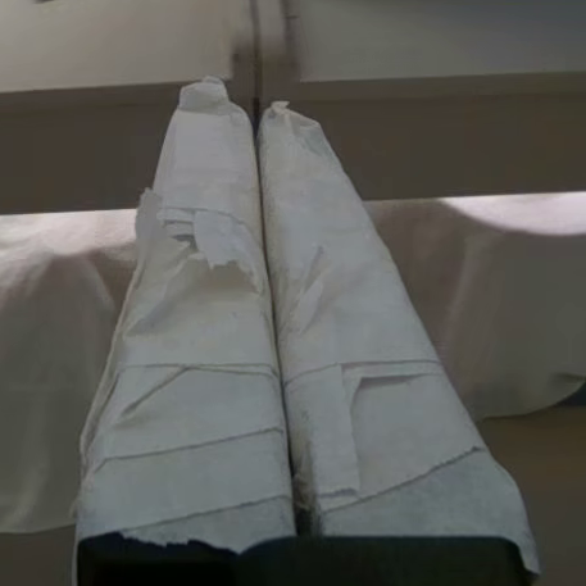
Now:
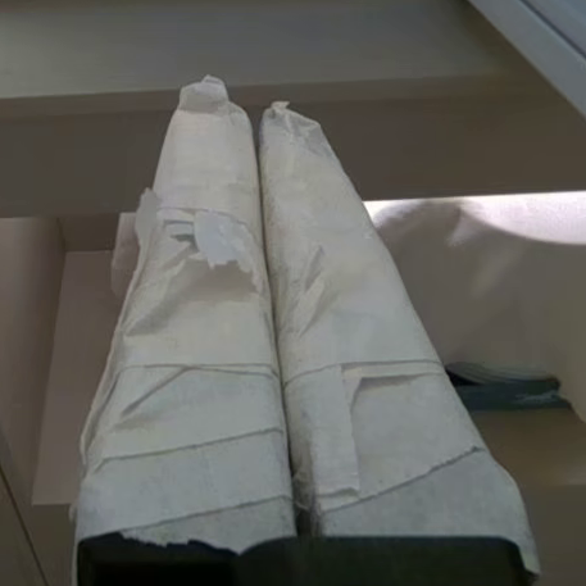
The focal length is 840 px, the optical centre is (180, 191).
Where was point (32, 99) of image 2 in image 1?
[451, 78]
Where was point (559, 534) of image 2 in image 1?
out of view
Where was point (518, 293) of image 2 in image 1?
out of view
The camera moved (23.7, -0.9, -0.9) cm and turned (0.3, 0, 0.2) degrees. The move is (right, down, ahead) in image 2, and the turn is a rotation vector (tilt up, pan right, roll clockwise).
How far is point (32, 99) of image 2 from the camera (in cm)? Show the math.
Match in image 1: (451, 78)
Lens distortion: small
Corrected for the turn = (451, 78) rotated by (-0.3, 0, -0.2) degrees = (450, 82)
Parallax in x = 450 - 32 = 418 px
Pixels from centre = 450 - 180 = 270 px
Depth = (focal length × move right - pixels from centre × move ahead) / parallax = (840 × 23.7 - 270 × (-0.9)) / 418 = (19908 - (-243)) / 418 = 20151 / 418 = 48.2 cm
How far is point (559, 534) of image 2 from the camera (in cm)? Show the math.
Match in image 1: out of view, so can't triangulate
Depth by eye ≈ 86.5 cm
